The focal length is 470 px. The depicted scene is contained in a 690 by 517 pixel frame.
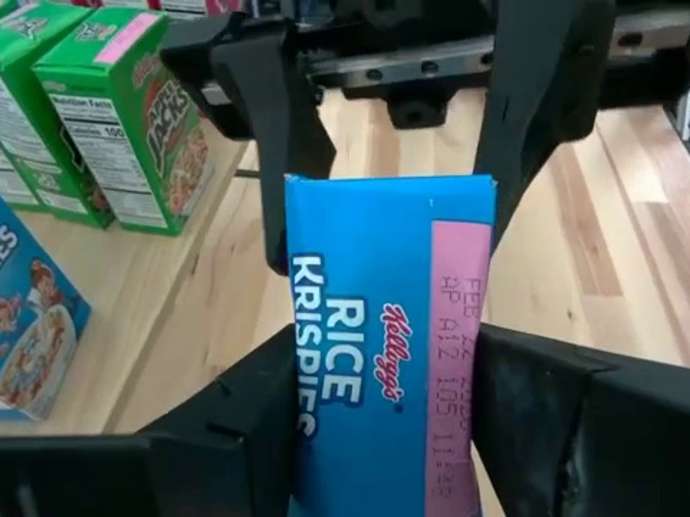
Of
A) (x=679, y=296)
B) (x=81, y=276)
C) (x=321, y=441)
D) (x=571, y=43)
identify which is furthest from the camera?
(x=679, y=296)

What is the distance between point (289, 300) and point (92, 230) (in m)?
0.20

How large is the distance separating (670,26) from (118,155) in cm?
25.8

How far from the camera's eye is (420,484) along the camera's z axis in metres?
0.09

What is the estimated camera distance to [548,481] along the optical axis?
6.3 centimetres

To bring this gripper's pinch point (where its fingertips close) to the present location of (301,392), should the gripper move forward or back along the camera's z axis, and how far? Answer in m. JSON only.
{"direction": "back", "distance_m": 0.024}

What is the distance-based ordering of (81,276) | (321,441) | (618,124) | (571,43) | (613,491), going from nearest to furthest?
(613,491) → (321,441) → (571,43) → (81,276) → (618,124)

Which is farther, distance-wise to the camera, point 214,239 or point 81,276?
point 214,239

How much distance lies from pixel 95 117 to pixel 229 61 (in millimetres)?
122

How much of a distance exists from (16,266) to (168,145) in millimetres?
114

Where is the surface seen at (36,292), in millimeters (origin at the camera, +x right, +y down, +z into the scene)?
(-154, 17, 226)

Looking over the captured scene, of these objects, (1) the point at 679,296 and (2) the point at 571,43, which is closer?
(2) the point at 571,43

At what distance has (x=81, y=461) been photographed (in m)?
0.03

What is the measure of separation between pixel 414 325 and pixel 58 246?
0.998 feet

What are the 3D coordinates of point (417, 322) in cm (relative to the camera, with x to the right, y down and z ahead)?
(1.4, 1.2, 8.8)

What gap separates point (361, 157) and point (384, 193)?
1.769ft

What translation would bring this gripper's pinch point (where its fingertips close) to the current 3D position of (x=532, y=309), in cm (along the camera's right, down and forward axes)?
(17.6, 3.0, 34.9)

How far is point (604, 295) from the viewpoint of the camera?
1.535 feet

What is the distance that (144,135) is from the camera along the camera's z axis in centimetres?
25.8

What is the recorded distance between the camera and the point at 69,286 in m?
0.25

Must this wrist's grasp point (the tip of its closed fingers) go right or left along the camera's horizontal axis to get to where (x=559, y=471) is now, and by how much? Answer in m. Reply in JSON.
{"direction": "right", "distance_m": 0.021}

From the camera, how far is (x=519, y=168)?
12.7 cm

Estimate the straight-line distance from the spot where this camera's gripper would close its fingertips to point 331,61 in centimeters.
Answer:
11.7

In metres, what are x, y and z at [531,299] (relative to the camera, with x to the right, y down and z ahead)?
(0.185, 0.041, 0.466)

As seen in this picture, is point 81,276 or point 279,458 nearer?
point 279,458

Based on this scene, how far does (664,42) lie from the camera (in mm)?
146

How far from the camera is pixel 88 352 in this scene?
0.847 ft
